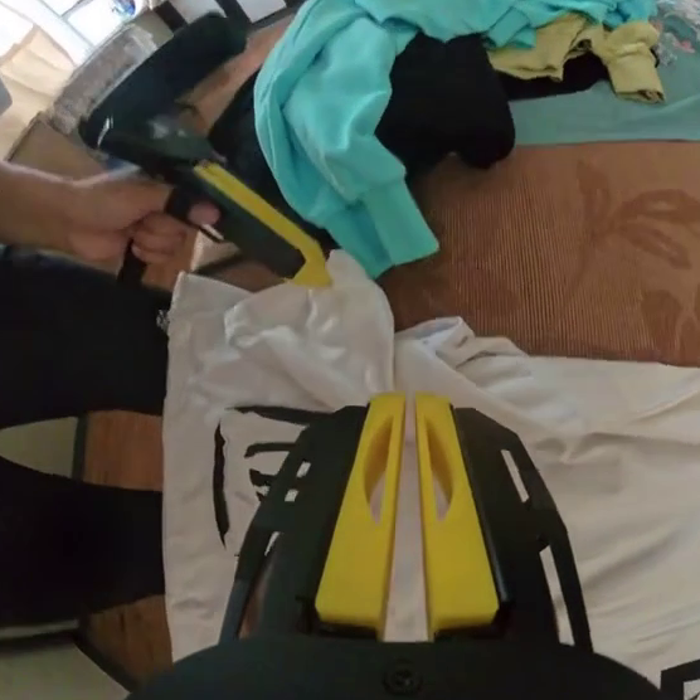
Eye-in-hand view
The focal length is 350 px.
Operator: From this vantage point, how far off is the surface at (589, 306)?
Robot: about 10.0 inches
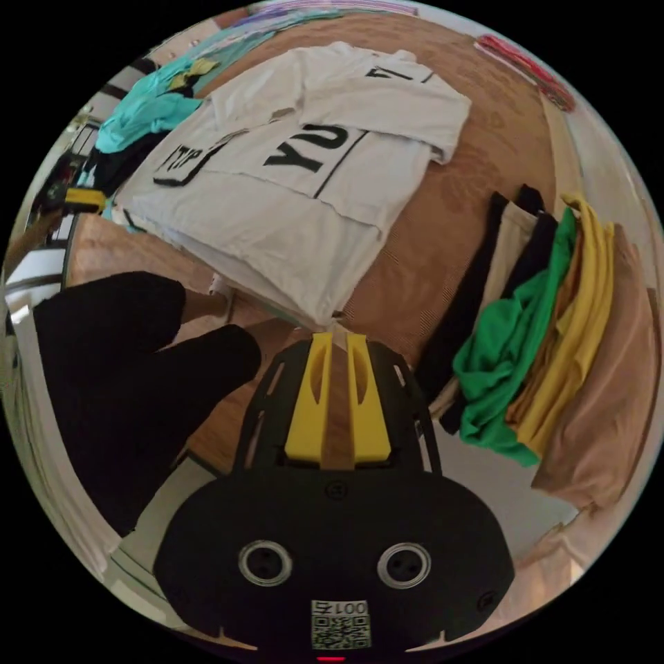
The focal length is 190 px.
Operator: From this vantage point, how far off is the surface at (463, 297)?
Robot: about 9.1 inches
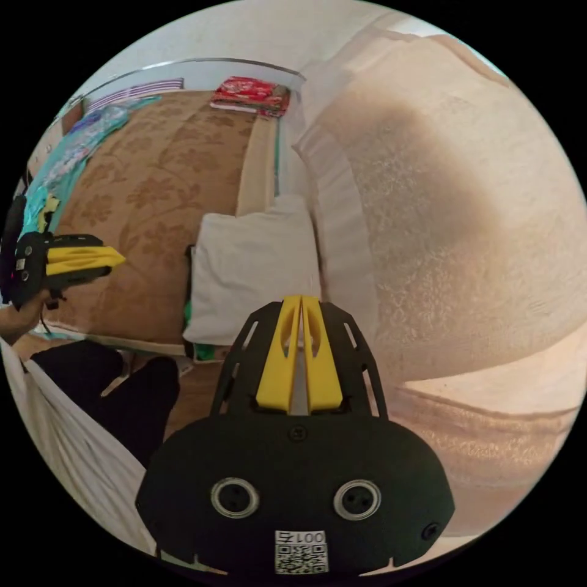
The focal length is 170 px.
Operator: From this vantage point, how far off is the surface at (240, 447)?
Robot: about 1.6 inches
